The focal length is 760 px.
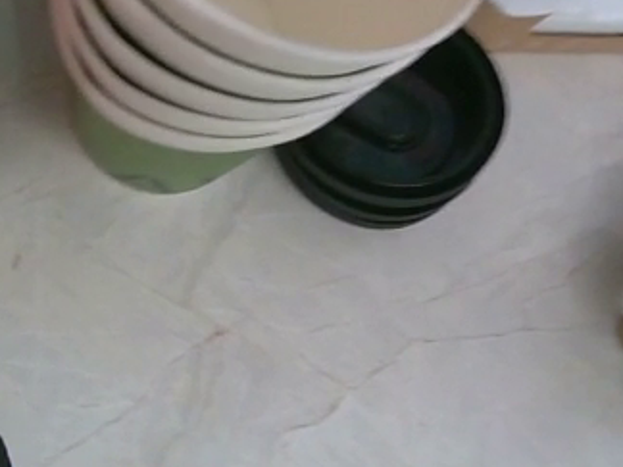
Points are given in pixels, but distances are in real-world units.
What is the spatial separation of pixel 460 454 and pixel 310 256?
0.104 metres

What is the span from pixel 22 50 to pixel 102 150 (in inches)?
2.34

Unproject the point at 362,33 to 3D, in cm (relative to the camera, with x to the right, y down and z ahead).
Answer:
(1.3, -5.2, 19.3)

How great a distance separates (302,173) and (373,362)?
3.28 inches

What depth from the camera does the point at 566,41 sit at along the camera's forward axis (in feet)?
1.202

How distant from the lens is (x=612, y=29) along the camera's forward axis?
360 millimetres

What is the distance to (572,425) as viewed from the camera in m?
0.339

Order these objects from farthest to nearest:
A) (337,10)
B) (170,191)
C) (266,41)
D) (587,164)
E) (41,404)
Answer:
(587,164)
(170,191)
(41,404)
(337,10)
(266,41)

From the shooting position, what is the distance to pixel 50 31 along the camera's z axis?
29.6cm

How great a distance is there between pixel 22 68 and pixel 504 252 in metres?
0.219

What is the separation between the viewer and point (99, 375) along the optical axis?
0.906 ft

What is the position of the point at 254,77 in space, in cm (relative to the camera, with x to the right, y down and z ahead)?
(-1.2, -3.3, 16.0)

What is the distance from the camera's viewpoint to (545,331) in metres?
0.346

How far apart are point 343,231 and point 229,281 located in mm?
53

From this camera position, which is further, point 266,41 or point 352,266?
point 352,266

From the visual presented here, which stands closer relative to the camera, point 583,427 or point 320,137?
point 320,137

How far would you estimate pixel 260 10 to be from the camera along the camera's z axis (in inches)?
8.90

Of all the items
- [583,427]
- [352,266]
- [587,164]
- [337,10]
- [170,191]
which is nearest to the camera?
[337,10]

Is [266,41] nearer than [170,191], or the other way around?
[266,41]

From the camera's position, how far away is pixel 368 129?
1.009 feet

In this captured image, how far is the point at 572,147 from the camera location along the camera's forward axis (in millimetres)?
376

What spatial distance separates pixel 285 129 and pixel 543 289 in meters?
0.197

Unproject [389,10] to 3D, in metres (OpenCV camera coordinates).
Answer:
(0.019, -0.055, 0.184)
